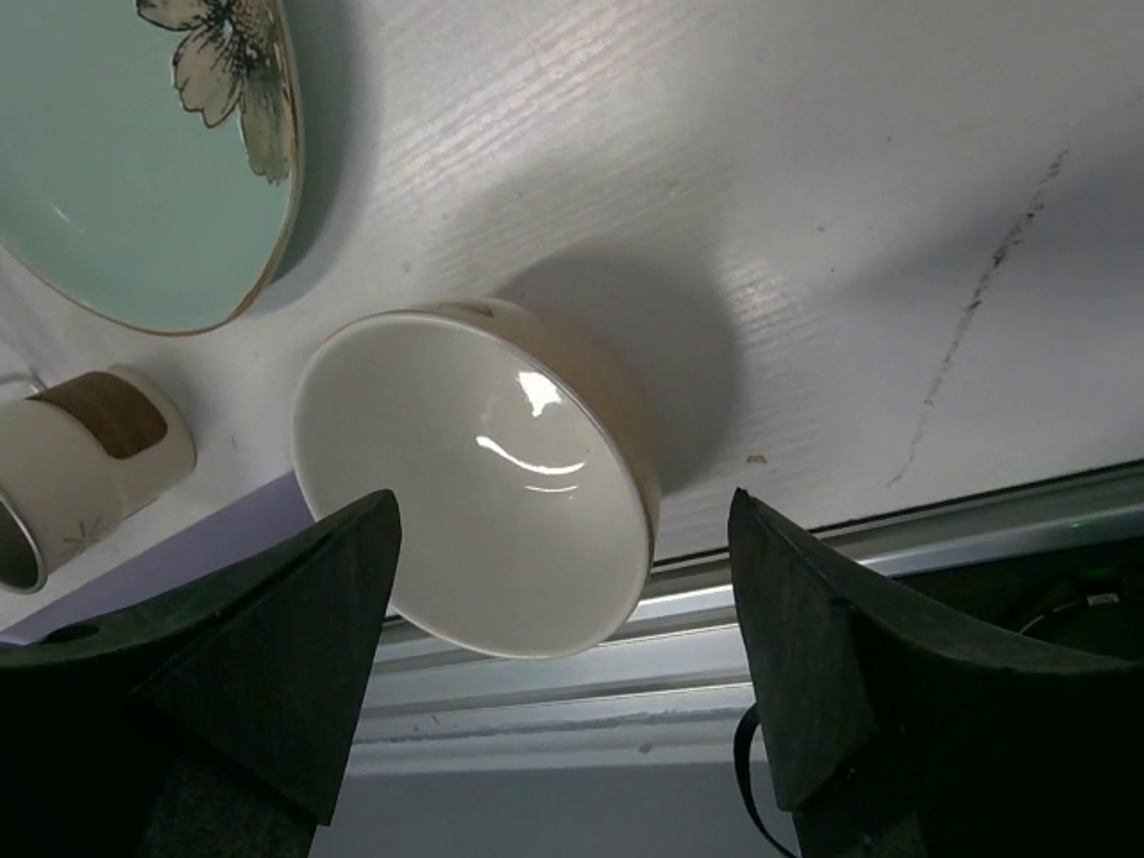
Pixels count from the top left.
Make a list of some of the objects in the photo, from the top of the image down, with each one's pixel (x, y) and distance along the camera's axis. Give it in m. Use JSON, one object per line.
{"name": "light green plate", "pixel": [151, 149], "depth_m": 0.254}
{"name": "white ceramic bowl", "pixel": [515, 453], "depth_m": 0.269}
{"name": "white brown mug", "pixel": [79, 456], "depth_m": 0.291}

